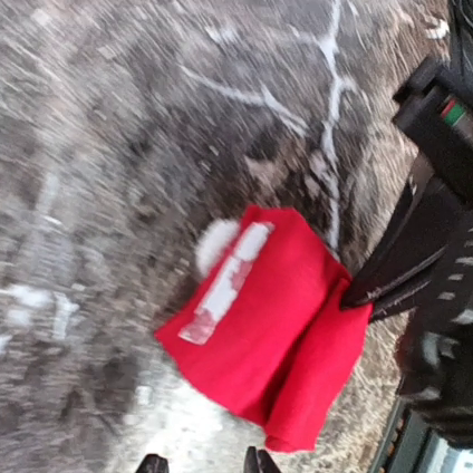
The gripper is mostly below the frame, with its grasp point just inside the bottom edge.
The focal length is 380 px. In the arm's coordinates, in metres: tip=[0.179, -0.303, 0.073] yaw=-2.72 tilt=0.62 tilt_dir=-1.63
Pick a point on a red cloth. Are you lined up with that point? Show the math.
Red cloth: pixel (263, 340)
Going straight down, the gripper lands at: (156, 409)
Offset right in the picture ~ 0.042 m
Offset up in the picture ~ 0.027 m
Picture right, in the arm's axes = (cos(yaw), sin(yaw)) = (cos(-2.72), sin(-2.72)) = (-0.912, -0.409)
Picture up, in the arm's axes = (-sin(yaw), cos(yaw)) = (0.409, -0.912)
Move = offset right * picture right + offset up * picture up = 0.042 * (-0.912, -0.409) + 0.027 * (0.409, -0.912) = (-0.027, -0.042) m
New position = tip + move = (0.179, -0.303) + (-0.027, -0.042) = (0.152, -0.345) m
Length of the move = sqrt((-0.027)**2 + (-0.042)**2) = 0.050 m
Lined up (within 0.02 m)? 0.050 >= 0.02, so no
